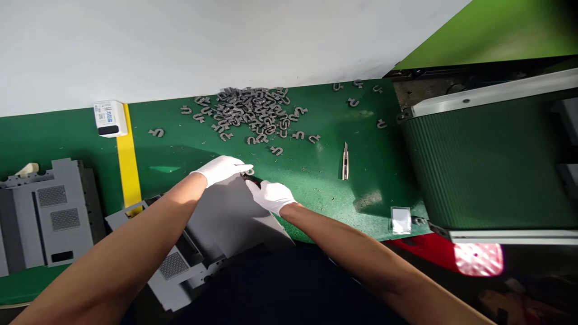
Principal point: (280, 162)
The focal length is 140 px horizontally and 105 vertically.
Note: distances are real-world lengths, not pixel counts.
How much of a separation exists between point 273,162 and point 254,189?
13.8 centimetres

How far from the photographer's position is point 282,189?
39.2cm

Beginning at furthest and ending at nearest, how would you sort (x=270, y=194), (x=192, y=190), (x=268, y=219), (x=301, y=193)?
(x=301, y=193)
(x=268, y=219)
(x=270, y=194)
(x=192, y=190)

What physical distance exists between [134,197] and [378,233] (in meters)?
0.799

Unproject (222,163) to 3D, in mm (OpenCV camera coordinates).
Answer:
(-143, 2, 356)

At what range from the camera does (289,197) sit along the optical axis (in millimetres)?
384

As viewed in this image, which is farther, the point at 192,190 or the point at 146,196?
the point at 146,196

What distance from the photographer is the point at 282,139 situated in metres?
0.482

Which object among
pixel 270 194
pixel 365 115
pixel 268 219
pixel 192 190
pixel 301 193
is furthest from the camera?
pixel 365 115

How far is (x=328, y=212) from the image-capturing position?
45.3cm

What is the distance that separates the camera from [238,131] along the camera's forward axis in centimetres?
47.8

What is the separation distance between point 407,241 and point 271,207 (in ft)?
5.493

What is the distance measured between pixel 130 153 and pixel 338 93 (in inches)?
29.25

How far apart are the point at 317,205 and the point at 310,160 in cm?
19.4

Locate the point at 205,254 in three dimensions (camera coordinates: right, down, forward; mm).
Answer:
(-213, 348, 410)

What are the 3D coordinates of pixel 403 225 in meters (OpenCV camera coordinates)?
(0.409, 0.275, 0.477)

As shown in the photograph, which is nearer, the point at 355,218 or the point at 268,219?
the point at 268,219

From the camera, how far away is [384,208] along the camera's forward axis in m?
0.488

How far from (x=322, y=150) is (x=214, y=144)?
14.10 inches

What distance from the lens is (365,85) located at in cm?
51.8

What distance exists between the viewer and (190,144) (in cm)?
46.5

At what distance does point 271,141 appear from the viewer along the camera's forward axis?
0.478m

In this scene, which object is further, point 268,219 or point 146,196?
point 146,196
